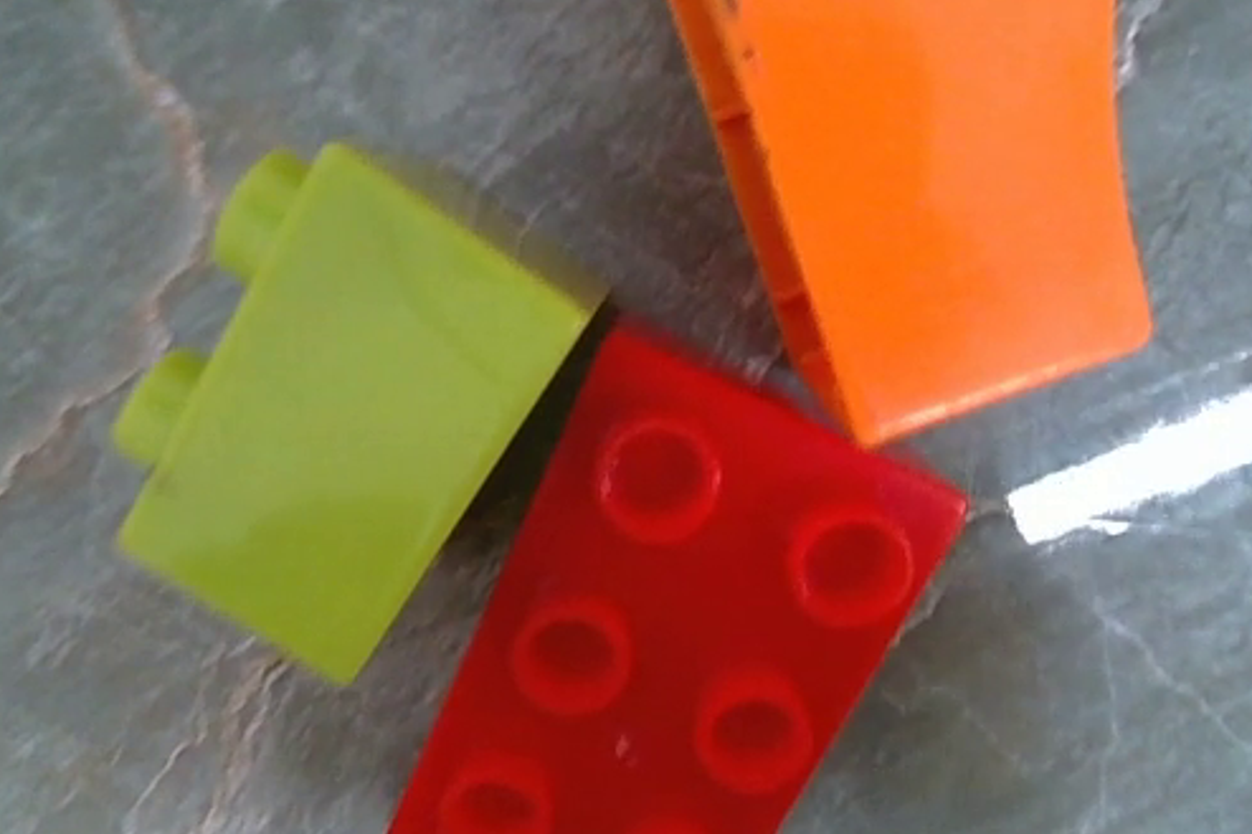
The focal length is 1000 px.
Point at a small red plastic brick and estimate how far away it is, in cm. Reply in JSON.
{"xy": [718, 566], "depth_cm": 7.7}
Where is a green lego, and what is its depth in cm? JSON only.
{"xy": [394, 343], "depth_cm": 6.3}
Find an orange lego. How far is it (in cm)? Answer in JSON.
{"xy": [911, 110], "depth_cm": 5.7}
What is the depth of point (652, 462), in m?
0.07
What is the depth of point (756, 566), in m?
0.08
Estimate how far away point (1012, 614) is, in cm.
10.0
